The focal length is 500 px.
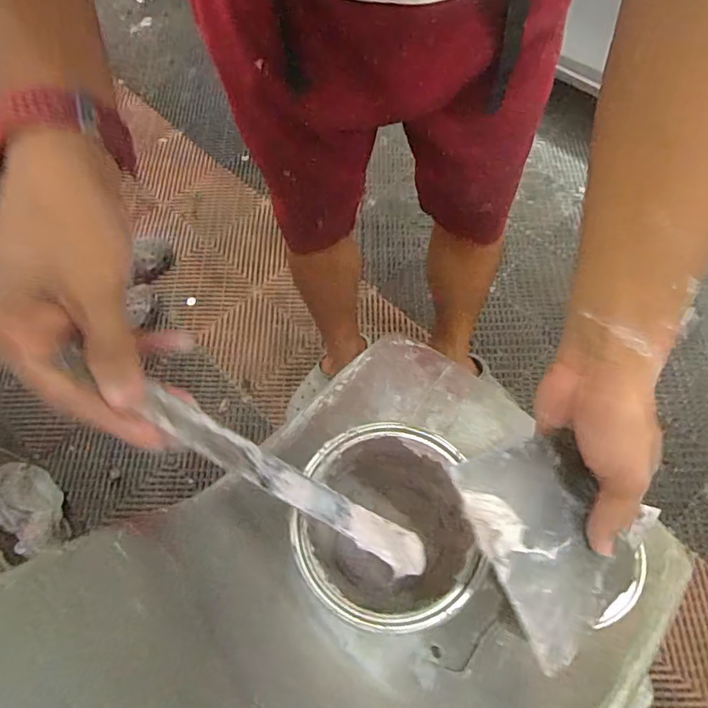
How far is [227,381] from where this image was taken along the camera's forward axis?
113.8cm

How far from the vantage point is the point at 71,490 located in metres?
0.991

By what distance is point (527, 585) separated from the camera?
330mm

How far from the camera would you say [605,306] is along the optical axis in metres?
0.310

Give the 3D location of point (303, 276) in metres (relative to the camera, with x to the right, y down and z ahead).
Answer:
(-0.086, -0.133, 0.850)

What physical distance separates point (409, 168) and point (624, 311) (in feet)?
3.904

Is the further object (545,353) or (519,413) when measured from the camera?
(545,353)

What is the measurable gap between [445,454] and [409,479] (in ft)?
0.587

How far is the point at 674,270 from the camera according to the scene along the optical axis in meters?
0.285

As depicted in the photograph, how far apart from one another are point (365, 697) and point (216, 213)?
3.897 ft

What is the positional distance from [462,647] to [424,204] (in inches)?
23.07

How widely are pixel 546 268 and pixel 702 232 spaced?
3.385 ft

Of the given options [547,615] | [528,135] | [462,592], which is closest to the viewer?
[547,615]

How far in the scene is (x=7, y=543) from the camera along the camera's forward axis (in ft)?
3.731

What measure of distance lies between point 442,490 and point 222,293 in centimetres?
83.3

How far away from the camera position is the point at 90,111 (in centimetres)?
25.6

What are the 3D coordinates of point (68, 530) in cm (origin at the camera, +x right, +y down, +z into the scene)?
(-65.9, 40.6, 114.6)

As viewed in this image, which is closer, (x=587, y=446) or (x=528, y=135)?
(x=587, y=446)

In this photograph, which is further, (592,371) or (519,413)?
(519,413)

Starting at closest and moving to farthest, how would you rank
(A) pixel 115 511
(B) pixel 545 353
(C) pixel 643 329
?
(C) pixel 643 329, (A) pixel 115 511, (B) pixel 545 353

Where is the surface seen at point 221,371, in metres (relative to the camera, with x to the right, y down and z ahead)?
(-0.305, 0.040, 1.141)

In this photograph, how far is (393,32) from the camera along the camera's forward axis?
0.491 m

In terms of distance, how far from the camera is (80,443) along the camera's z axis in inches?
41.13
